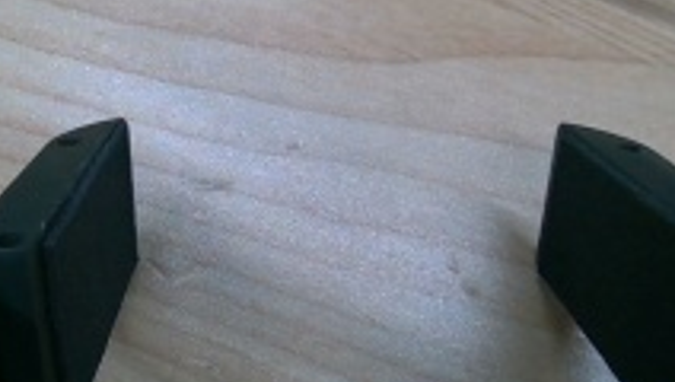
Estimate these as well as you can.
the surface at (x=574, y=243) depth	8.8 centimeters.
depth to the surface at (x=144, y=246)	10.6 centimeters.
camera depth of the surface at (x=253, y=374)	10.0 centimeters.
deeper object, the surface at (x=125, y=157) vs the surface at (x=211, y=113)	The surface at (x=211, y=113).
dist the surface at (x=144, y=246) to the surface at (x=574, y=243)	6.2 centimeters.
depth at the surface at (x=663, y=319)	7.3 centimeters.
